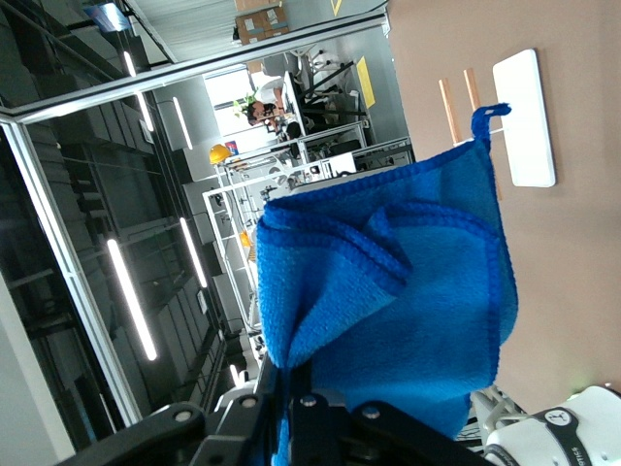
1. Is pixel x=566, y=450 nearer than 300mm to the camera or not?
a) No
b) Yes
a)
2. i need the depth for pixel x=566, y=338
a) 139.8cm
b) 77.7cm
b)
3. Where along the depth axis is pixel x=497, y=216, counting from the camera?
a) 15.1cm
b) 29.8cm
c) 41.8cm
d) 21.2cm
a)
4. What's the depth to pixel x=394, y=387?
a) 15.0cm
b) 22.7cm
a)
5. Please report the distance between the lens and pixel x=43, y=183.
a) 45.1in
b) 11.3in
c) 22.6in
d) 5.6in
a)
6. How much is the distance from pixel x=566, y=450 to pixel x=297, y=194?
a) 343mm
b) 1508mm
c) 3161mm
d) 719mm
d)
